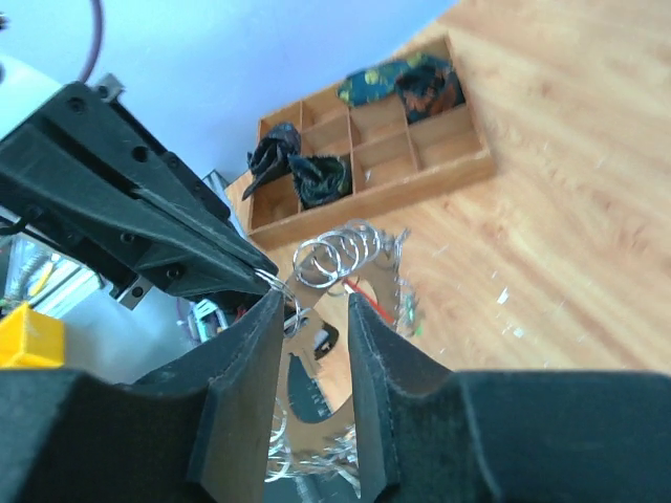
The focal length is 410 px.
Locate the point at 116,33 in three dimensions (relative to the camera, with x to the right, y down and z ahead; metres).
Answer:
(-0.318, -0.318, 0.595)

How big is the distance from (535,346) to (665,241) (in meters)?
0.160

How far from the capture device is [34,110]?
168 millimetres

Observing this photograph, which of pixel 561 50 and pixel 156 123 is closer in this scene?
pixel 561 50

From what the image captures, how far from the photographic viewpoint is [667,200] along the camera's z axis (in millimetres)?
406

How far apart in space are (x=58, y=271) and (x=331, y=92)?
2.330 ft

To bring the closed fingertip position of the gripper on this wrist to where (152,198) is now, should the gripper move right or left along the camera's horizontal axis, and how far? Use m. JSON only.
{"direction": "left", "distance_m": 0.071}

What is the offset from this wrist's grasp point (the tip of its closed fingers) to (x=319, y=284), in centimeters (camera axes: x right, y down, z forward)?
(0.1, -0.3, 3.5)

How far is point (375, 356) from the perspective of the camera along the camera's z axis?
0.087 meters

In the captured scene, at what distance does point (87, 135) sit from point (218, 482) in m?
0.161

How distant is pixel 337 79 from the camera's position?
0.786 metres

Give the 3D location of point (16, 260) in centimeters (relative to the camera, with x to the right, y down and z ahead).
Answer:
(-79.4, 2.9, 101.4)

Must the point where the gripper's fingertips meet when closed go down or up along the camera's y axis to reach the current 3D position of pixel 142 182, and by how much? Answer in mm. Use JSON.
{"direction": "up", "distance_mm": 48}

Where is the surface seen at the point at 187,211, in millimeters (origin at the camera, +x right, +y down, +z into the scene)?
(-62, -16, 174)

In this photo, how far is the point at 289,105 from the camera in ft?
2.318

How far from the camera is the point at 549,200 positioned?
462 mm

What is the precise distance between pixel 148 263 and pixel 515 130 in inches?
19.51

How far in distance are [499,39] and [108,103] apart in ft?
2.050

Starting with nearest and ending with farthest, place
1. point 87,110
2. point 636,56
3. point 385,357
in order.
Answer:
1. point 385,357
2. point 87,110
3. point 636,56

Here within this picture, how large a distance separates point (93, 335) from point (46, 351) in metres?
0.075

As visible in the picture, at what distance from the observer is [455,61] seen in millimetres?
579

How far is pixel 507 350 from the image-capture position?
15.97 inches

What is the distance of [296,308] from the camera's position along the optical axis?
17.5cm

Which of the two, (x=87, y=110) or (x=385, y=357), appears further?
(x=87, y=110)

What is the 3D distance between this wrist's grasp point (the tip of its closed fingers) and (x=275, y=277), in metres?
0.028

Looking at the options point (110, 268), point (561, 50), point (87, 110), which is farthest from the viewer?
point (561, 50)
